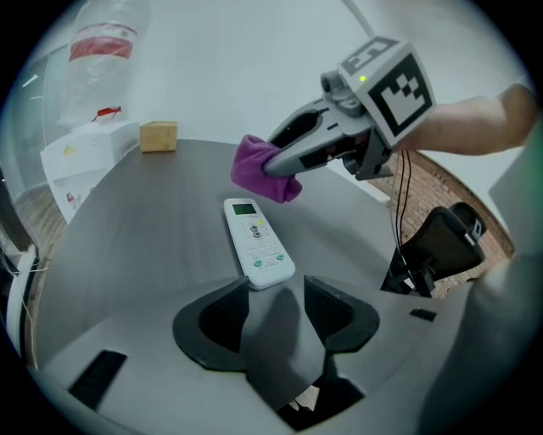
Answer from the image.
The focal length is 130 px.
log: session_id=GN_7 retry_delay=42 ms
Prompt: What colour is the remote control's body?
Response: White

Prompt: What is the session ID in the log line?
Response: GN_7

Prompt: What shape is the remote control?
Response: It is a long, slim rectangle with rounded ends.

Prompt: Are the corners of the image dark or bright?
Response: The corners are dark, with a black rounded border around the view.

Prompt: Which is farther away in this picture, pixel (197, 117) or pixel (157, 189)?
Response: pixel (197, 117)

